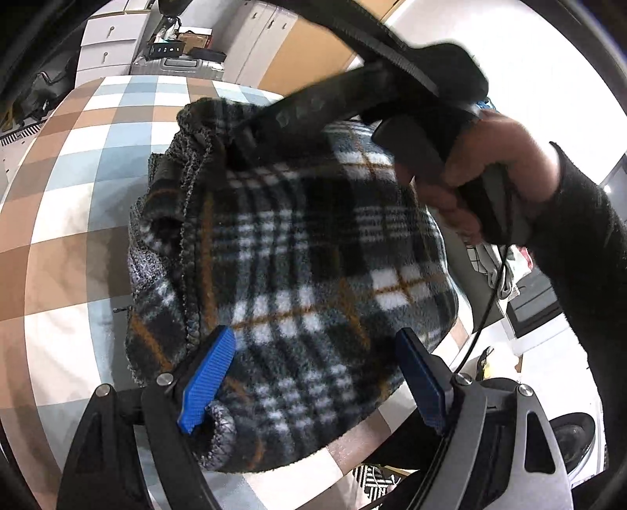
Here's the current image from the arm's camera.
* **farther of point <412, 200> and point <457, 163>:** Point <412, 200>.
* **point <442, 393> distance to camera:** 2.5 inches.
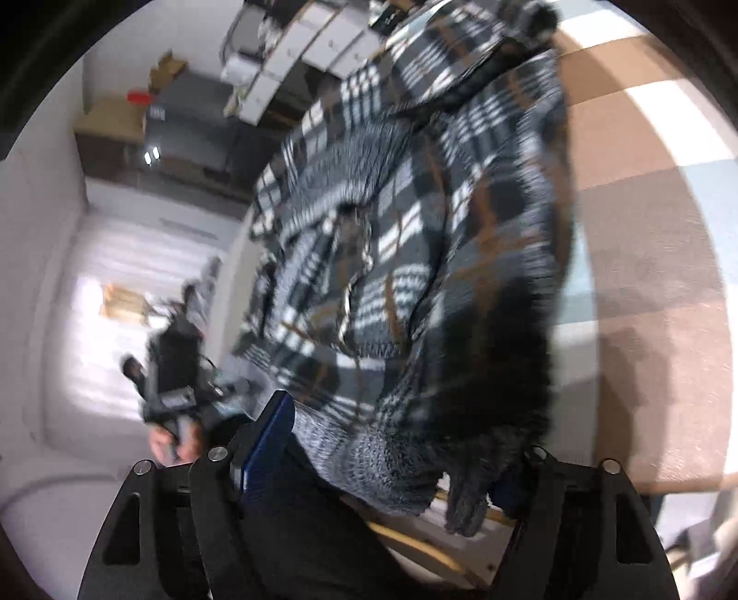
* **farther of point <396, 214> and point <239, 204>:** Point <239, 204>.
* **point <153, 211> distance to camera:** 81.5 inches.
